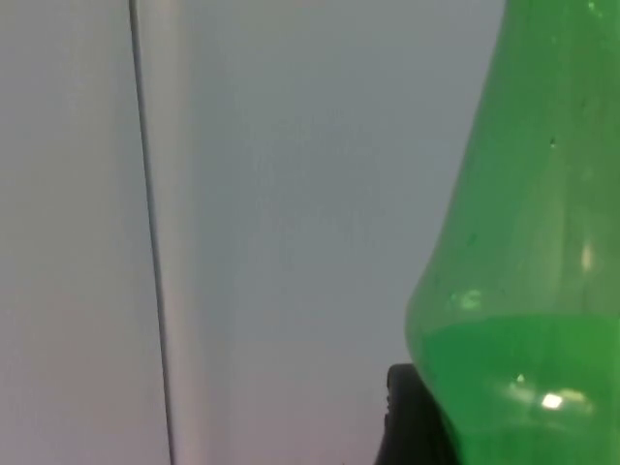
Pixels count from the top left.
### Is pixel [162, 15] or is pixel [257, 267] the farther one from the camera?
Comparing how far pixel [162, 15] and pixel [257, 267] are from the camera, the farther is pixel [257, 267].

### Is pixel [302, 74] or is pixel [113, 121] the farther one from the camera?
Comparing how far pixel [302, 74] and pixel [113, 121] are from the camera, the farther is pixel [302, 74].

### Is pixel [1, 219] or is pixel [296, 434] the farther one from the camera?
Comparing how far pixel [1, 219] and pixel [296, 434] are from the camera, the farther is pixel [296, 434].

